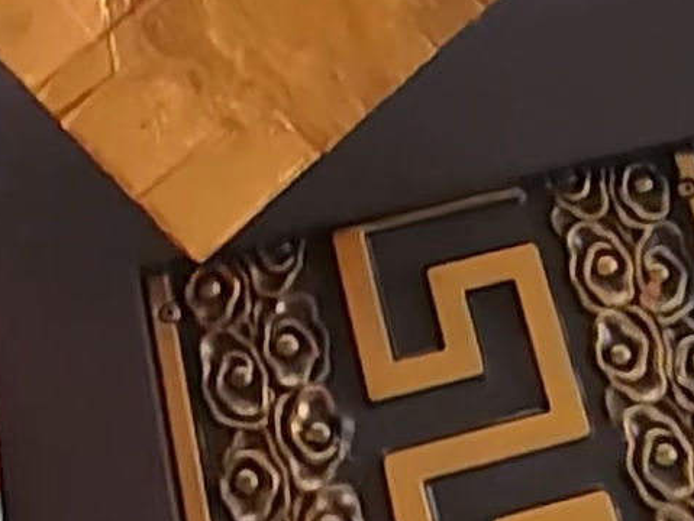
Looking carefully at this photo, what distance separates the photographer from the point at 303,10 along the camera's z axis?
359 mm

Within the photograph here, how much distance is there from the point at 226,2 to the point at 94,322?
1.331 ft

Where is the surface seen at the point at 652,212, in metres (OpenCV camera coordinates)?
(0.147, -0.023, 0.503)

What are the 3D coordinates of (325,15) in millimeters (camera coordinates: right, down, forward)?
(-7, -84, 360)

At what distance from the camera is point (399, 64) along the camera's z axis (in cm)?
36.8

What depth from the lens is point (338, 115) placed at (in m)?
0.37

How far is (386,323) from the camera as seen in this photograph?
1.633 feet

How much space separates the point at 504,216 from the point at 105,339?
325mm

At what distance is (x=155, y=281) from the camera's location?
0.50 metres

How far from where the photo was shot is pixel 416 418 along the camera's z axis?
0.49m

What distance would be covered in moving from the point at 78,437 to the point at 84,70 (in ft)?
1.41

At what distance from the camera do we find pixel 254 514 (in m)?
0.48

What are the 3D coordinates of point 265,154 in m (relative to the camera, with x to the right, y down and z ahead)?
(-0.027, -0.037, 0.363)

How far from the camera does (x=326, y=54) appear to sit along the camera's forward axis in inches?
14.33

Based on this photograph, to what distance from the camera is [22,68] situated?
33.8cm
